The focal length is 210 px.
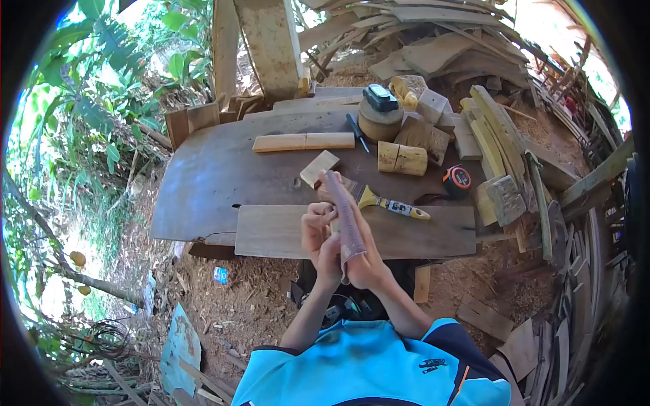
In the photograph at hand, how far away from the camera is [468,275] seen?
983 millimetres

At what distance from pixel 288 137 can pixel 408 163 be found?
0.909ft

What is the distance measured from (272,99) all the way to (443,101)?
0.644 m

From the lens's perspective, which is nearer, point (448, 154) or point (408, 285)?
point (448, 154)

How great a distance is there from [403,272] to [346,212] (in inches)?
17.82

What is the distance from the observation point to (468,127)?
1.396 feet

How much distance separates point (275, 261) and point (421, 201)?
3.071 ft

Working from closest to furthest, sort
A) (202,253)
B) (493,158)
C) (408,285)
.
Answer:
1. (493,158)
2. (408,285)
3. (202,253)

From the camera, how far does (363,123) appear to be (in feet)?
1.427

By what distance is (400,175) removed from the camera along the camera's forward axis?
1.386ft

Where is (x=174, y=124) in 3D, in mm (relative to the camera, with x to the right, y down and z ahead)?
(-484, -269, 514)

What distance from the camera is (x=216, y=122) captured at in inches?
22.94

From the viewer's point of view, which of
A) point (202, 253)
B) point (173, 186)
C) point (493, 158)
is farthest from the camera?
point (202, 253)

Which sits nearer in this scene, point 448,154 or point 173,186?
point 448,154

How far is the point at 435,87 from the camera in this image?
5.294 feet

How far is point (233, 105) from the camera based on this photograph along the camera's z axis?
670 millimetres

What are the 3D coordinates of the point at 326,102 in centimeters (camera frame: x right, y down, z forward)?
(1.2, -31.7, 57.6)

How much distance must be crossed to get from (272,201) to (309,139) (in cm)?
16.4

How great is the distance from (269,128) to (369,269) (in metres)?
0.447

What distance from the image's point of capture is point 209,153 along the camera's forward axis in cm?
50.7

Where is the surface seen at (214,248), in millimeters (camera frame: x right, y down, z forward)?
(-534, 206, 921)

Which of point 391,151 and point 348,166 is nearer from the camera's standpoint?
point 391,151

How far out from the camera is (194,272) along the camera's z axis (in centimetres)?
150.7
